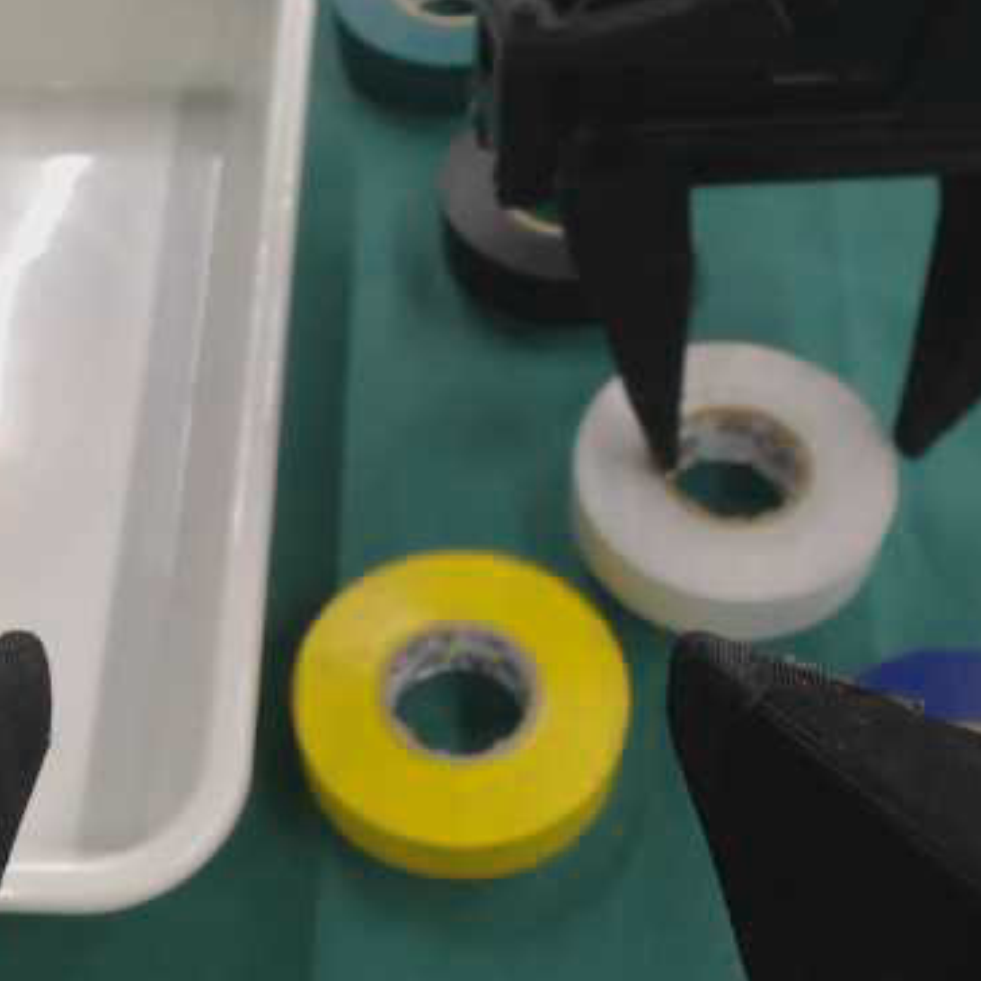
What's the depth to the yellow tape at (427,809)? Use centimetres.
36.7

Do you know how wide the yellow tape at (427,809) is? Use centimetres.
7.3

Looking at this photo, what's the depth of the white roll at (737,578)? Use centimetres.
39.5

